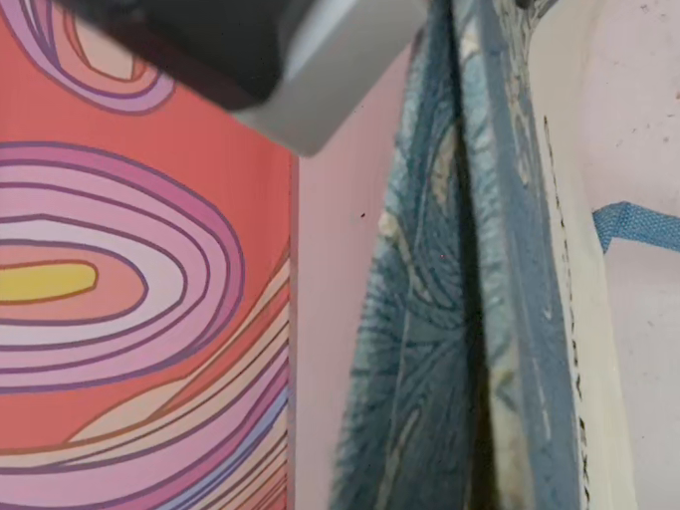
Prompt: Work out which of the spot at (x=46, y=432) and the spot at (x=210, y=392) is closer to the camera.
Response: The spot at (x=46, y=432)

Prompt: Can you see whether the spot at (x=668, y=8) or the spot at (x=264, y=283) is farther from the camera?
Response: The spot at (x=264, y=283)

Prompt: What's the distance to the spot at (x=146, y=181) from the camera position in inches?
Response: 24.6 in

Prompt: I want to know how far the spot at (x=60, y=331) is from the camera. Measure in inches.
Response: 22.4 in

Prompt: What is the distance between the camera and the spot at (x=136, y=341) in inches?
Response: 23.9 in

